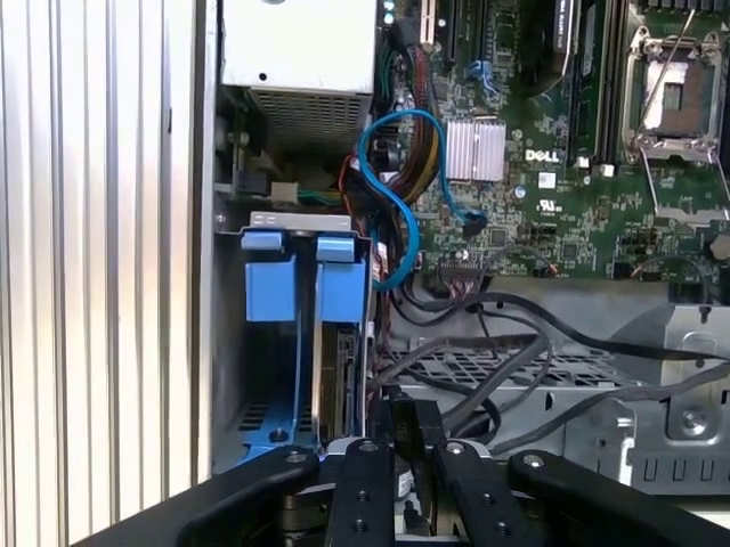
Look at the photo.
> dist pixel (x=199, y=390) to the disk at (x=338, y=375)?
Around 61 mm, point to point.
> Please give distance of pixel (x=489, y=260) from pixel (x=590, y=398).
I'd say 125 mm.
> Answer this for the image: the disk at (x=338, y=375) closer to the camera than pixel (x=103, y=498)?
yep
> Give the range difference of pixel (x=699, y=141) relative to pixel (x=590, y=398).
Roughly 93 mm farther from the camera.
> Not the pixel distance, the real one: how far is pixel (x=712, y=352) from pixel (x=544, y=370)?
Roughly 101 mm.
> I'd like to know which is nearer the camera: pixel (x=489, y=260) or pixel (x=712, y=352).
Looks like pixel (x=712, y=352).
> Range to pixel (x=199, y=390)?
190 mm from the camera.
